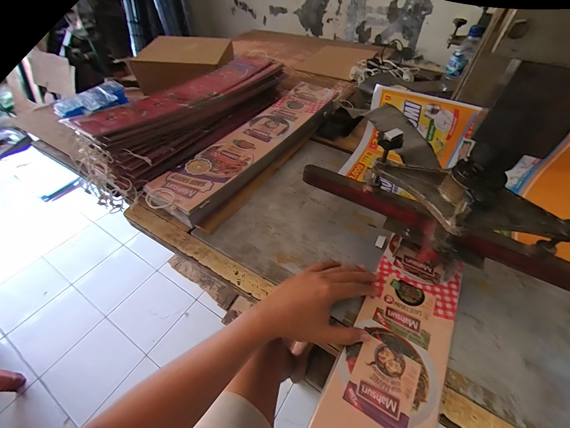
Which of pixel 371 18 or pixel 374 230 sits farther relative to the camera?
pixel 371 18

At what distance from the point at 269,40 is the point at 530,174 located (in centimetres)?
123.2

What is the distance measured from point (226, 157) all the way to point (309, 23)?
163.4 cm

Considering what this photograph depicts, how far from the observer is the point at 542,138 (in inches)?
9.98

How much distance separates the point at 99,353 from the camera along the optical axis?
1.311 metres

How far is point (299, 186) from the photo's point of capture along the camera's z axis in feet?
1.830

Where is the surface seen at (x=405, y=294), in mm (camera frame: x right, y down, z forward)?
(188, 126, 397)

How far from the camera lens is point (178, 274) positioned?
4.719ft

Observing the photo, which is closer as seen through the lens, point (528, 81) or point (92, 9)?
point (528, 81)

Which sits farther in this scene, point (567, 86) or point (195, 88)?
point (195, 88)

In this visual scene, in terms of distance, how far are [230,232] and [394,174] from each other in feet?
0.966

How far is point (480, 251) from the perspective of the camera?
1.228 ft

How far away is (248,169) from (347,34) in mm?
1516

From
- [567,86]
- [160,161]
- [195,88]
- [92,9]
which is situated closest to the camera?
[567,86]

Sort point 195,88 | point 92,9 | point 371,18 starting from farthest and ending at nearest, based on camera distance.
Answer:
1. point 92,9
2. point 371,18
3. point 195,88

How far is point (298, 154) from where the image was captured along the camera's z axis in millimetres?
638

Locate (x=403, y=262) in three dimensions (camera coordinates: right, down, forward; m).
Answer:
(0.203, 0.084, 0.436)

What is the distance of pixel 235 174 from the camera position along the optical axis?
1.674 feet

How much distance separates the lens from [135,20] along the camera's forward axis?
1.798 m

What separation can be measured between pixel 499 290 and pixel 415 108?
0.395m

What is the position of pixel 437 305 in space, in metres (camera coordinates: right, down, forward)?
(0.232, 0.139, 0.385)

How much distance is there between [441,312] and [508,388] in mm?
105

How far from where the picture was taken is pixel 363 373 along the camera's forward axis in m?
0.326
